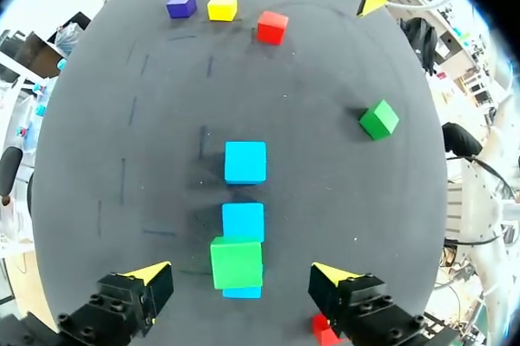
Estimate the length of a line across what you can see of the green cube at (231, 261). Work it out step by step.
Real size ≈ 3.0 cm
Edge pixels: (212, 263), (261, 260)
Apparent size = √((261 - 212)² + (263 - 260)²) = 49 px
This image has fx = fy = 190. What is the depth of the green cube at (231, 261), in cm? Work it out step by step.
Distance = focal length × real size / apparent size = 190 × 3.0 / 49 = 11.6 cm
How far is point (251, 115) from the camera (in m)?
0.17
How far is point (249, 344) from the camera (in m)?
0.17
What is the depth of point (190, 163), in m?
0.17
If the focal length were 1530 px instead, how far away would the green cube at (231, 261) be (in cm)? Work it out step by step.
Distance = focal length × real size / apparent size = 1530 × 3.0 / 49 = 93.7 cm
